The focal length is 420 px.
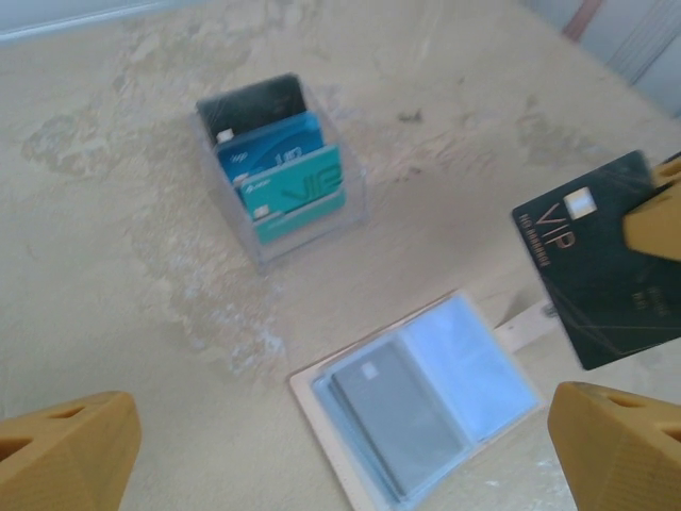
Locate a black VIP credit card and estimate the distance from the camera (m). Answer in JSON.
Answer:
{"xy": [601, 272], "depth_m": 0.174}

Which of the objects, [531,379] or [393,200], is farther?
[393,200]

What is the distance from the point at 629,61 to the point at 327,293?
23.03 inches

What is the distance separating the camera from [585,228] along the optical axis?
0.561 ft

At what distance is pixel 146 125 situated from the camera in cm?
38.4

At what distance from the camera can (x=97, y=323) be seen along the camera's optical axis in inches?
11.34

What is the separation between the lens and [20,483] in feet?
0.205

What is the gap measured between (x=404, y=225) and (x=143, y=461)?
0.866 feet

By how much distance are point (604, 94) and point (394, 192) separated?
348 mm

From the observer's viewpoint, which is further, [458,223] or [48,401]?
[458,223]

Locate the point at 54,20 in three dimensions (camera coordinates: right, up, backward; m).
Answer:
(-0.328, 0.270, -0.479)

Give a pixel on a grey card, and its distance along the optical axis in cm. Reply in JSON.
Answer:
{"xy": [388, 410], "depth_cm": 28.1}

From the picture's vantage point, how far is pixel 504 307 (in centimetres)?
34.4

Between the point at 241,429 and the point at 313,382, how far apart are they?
5.6cm

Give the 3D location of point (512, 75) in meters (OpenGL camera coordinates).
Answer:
(0.219, 0.221, -0.511)

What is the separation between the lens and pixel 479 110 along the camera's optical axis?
46.8cm

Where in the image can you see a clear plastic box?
[279, 170]

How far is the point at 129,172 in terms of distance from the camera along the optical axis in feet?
1.162

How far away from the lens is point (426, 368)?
0.988 ft

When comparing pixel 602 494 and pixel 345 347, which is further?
pixel 345 347
